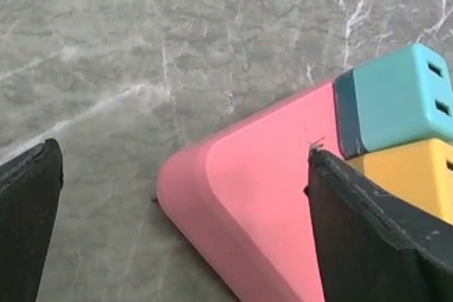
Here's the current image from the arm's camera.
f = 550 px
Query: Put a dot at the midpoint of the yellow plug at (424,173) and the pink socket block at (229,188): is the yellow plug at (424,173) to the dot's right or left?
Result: right
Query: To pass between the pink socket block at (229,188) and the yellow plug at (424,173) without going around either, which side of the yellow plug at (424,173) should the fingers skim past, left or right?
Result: left
